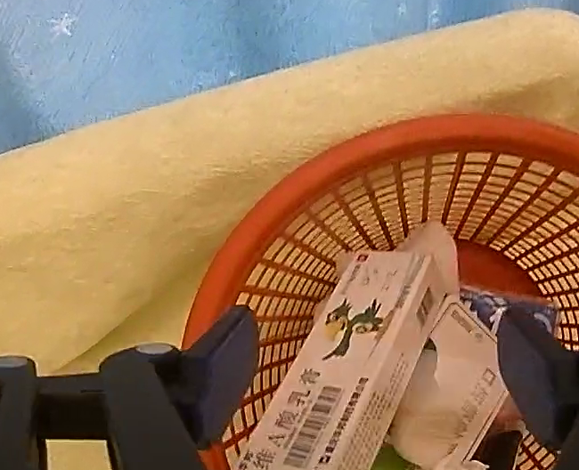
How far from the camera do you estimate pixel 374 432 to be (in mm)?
261

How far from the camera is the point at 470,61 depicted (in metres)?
0.365

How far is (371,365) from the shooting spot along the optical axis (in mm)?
267

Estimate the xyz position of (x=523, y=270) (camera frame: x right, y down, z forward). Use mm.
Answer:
(126, 20, 347)

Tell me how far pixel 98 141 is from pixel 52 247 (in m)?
0.065

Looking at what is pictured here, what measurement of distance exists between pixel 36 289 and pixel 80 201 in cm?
6.3

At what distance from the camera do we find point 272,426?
266 millimetres

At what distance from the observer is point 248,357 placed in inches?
5.28

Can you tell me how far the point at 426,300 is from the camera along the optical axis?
0.952 feet

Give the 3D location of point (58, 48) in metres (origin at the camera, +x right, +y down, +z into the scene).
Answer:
(-0.159, -0.121, 0.419)

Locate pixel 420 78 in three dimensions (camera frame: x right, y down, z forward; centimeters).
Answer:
(7.3, -8.8, 36.5)

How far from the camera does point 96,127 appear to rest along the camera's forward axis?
367 mm

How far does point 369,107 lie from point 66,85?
0.718 ft

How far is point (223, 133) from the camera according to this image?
1.201ft

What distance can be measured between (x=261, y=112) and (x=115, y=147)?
0.276ft

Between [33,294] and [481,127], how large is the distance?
0.270m

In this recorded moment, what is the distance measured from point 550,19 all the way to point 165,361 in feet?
1.188

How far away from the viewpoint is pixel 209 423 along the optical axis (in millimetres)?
109
